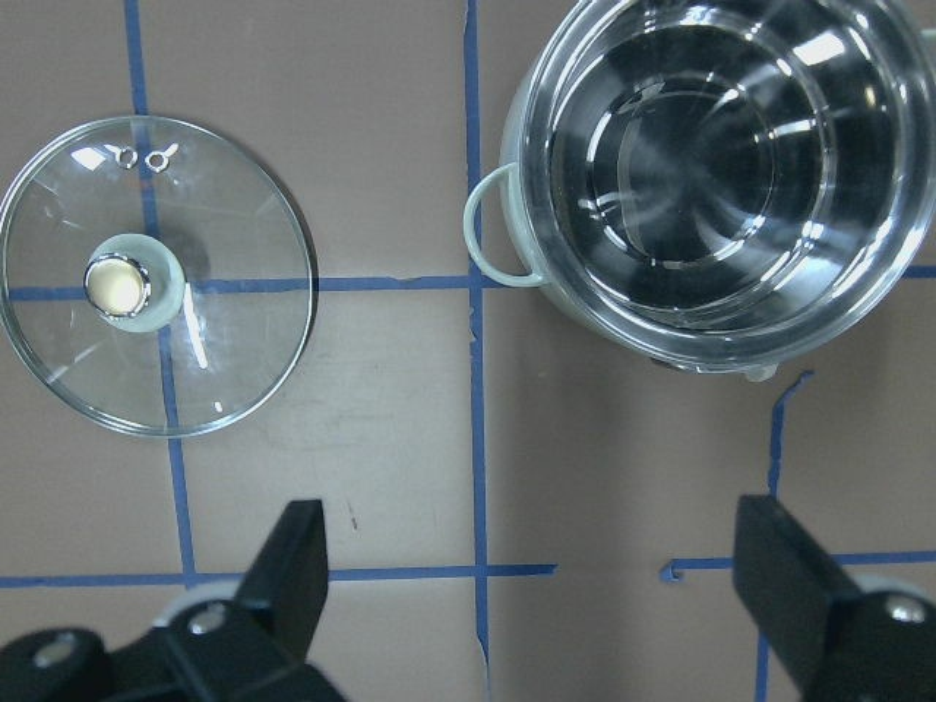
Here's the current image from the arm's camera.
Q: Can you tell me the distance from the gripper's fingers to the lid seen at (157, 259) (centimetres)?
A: 39.9cm.
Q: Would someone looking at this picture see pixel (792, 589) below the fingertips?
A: Yes.
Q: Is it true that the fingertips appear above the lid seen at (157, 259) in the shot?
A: No.
